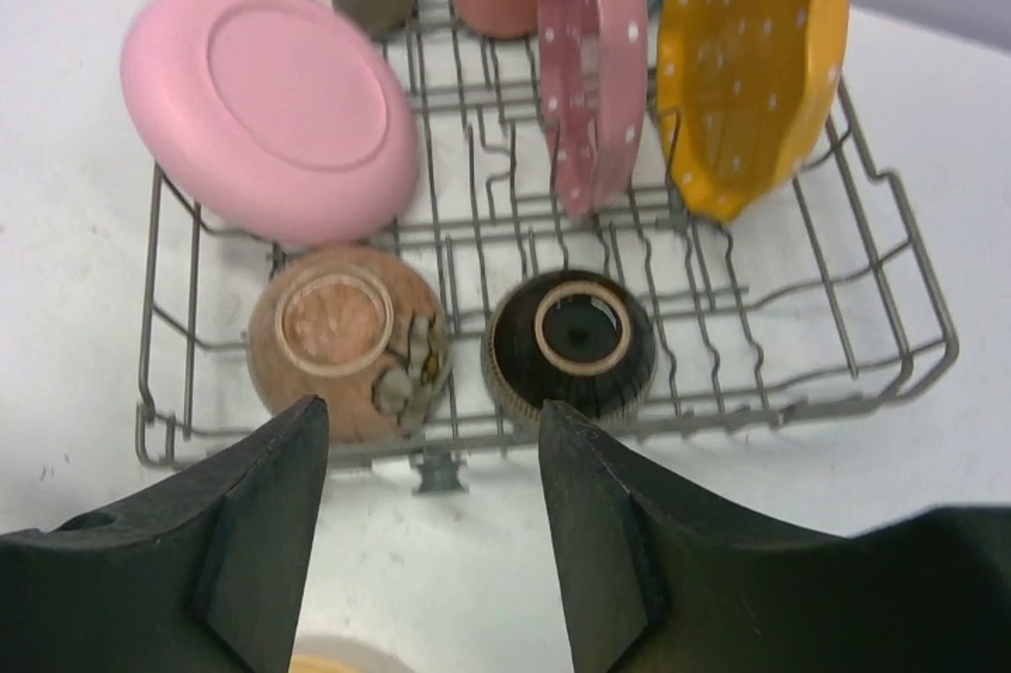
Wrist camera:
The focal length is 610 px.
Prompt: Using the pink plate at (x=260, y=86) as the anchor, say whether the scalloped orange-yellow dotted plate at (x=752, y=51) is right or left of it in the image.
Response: Right

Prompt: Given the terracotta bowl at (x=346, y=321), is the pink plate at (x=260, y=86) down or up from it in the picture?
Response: Up

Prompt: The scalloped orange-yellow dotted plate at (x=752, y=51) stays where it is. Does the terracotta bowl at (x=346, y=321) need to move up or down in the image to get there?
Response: Up

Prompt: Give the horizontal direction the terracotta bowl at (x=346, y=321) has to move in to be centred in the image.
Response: Right

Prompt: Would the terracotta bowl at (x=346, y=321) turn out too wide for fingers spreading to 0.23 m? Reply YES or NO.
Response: NO

